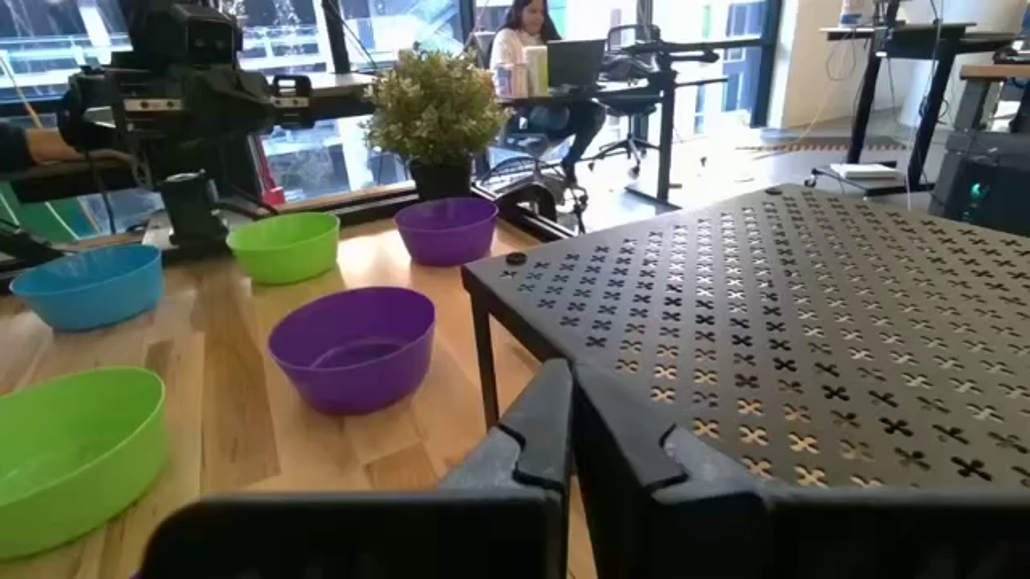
Before the grasp: does the purple bowl at (x=351, y=343) fit within a 6.6 centimetres grip aperture?
no

How far into the scene is the green bowl at (x=81, y=423), counting from the camera? (in centimeters)
34.0

Could you work out the distance between the purple bowl at (x=351, y=343) and the green bowl at (x=81, y=423)? (in centimeters)
18.1

